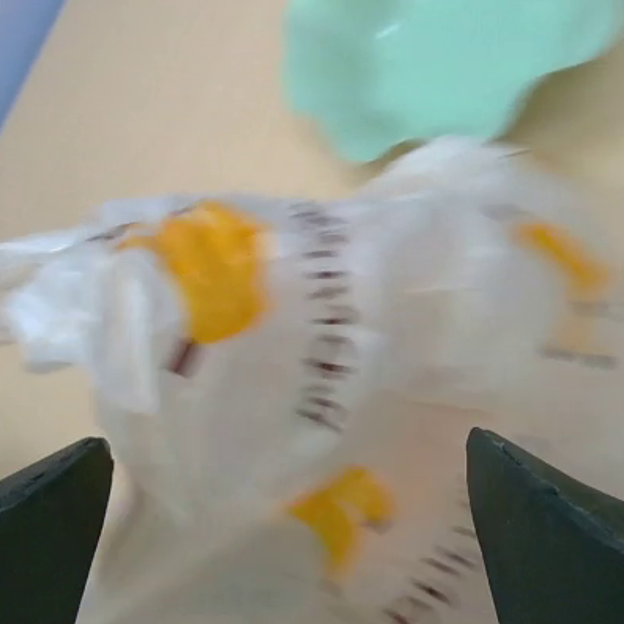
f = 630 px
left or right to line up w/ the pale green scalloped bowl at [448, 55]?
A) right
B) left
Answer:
A
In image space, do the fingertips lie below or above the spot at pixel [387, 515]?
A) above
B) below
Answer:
A
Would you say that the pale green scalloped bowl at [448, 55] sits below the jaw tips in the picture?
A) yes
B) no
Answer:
B
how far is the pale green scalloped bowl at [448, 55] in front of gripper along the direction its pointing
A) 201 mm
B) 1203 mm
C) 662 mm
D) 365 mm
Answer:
D
